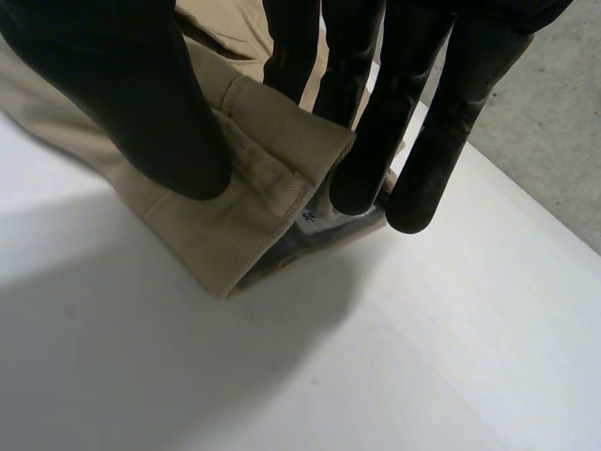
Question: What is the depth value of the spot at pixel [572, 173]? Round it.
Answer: about 55 centimetres

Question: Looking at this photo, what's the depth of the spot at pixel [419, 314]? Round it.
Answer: about 31 centimetres

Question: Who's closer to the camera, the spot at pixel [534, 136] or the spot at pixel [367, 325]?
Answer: the spot at pixel [367, 325]

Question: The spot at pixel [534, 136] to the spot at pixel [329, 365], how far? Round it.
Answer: about 52 centimetres

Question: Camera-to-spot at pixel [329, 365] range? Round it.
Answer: about 25 centimetres

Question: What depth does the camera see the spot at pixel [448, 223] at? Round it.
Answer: about 41 centimetres

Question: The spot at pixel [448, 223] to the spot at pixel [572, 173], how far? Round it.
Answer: about 29 centimetres

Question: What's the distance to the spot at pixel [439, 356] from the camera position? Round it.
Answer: about 30 centimetres

